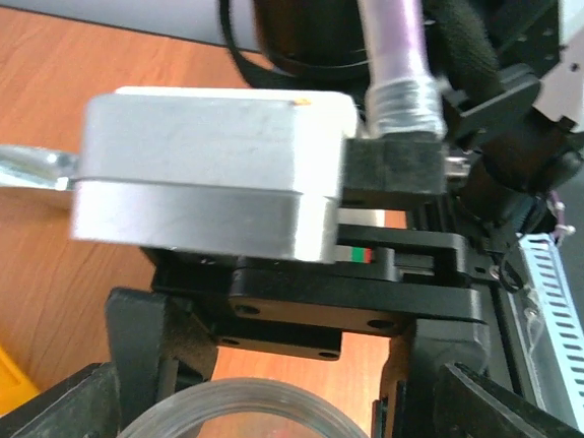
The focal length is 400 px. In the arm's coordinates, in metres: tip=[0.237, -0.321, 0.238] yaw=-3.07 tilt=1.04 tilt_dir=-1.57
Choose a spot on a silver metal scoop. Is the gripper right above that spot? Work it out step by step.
Silver metal scoop: at (21, 172)
Going straight down, the gripper lands at: (277, 389)
Offset right in the picture ~ -0.207 m
Offset up in the picture ~ 0.227 m
Picture right, in the arm's axes = (cos(yaw), sin(yaw)) = (cos(-3.07), sin(-3.07)) = (-0.997, -0.072)
Picture up, in the arm's axes = (-sin(yaw), cos(yaw)) = (0.072, -0.997)
Move = offset right * picture right + offset up * picture up = -0.207 * (-0.997, -0.072) + 0.227 * (0.072, -0.997) = (0.223, -0.211) m
New position = tip + move = (0.237, -0.321) + (0.223, -0.211) = (0.460, -0.532) m
Distance to move = sqrt(0.223**2 + (-0.211)**2) = 0.307 m
Lined up (within 0.02 m)? 0.307 >= 0.02, so no
